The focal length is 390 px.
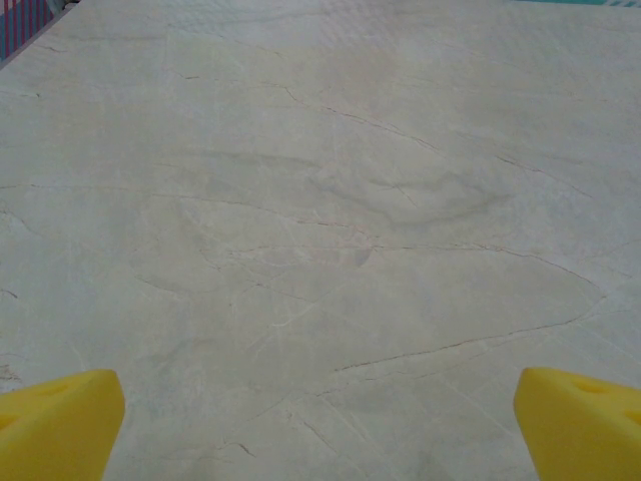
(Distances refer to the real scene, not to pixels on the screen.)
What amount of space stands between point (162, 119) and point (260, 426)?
0.18 meters

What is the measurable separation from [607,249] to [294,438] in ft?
0.53

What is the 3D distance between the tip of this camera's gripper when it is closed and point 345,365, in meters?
0.06

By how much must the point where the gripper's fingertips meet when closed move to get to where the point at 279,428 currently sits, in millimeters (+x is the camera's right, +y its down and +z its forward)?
(-13, 28, 40)

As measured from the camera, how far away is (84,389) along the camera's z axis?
3.14 inches

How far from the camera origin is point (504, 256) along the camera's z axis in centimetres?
17.5

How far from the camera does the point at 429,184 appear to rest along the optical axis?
20.2 centimetres

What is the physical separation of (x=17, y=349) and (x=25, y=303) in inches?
0.81

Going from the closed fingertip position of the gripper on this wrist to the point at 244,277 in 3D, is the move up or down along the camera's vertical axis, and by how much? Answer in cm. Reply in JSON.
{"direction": "up", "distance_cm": 2.0}

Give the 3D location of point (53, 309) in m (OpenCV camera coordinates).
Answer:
(-0.107, 0.027, 0.159)

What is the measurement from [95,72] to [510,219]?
0.907 ft

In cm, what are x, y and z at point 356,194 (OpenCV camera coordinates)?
(2.1, -2.3, 19.7)

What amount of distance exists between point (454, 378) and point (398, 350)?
0.072 ft

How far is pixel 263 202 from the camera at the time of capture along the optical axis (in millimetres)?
194

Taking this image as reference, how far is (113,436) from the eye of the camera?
0.298 ft

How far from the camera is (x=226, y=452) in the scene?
0.420ft

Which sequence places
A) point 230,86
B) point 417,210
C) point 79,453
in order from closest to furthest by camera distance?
point 79,453
point 417,210
point 230,86

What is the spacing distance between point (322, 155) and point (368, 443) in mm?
143

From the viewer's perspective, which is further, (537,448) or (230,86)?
(230,86)

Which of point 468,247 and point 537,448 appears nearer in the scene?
point 537,448

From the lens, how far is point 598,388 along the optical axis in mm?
78

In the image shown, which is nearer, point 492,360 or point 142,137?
point 492,360

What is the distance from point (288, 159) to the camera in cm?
21.3

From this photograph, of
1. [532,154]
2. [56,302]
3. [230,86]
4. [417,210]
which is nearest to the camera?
[56,302]

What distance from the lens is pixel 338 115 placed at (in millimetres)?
237

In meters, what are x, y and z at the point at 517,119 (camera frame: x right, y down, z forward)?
(0.122, -0.074, 0.235)

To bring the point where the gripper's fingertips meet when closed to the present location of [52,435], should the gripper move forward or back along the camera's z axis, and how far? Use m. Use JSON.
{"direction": "back", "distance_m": 0.022}
